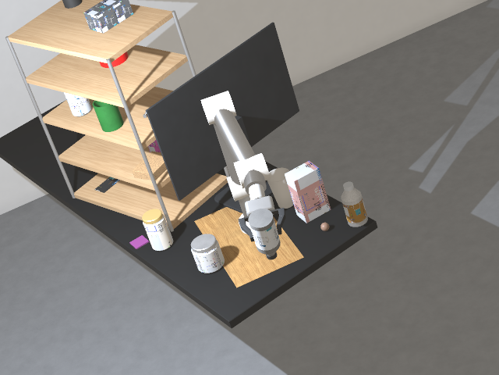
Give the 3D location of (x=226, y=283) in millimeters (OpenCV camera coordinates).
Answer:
(-69, 287, 3871)

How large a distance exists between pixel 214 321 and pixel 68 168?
3.062 ft

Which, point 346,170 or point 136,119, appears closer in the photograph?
point 136,119

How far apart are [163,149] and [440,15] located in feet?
10.212

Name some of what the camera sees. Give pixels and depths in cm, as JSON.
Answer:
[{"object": "box", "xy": [107, 14], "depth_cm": 397.5}, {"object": "monitor", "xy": [253, 101], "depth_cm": 413.7}]

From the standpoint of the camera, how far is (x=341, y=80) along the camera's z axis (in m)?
6.471

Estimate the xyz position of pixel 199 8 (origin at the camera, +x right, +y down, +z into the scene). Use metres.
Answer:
(-0.237, -0.858, 6.174)

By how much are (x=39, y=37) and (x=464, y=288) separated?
1915mm

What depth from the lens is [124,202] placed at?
14.310ft

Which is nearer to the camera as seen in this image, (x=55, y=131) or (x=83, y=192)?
(x=83, y=192)

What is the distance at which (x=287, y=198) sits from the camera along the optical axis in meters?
4.083

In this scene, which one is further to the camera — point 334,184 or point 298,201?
point 334,184

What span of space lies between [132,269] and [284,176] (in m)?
1.684

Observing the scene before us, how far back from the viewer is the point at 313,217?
13.168 feet

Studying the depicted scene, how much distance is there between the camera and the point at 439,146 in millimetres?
5758

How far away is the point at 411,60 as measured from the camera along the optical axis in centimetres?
644.5

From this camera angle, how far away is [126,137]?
4.070m

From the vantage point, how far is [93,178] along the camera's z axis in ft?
14.918
